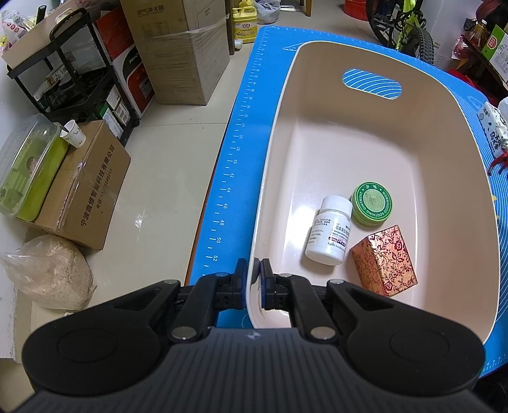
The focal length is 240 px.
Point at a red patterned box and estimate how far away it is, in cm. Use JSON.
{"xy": [381, 258], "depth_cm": 17.9}
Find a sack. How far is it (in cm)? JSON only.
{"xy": [269, 9], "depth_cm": 117.0}
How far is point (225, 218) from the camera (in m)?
0.249
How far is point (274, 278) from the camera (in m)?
0.107
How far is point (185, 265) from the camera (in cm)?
66.4
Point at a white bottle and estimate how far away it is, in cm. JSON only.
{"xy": [327, 244], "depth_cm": 19.8}
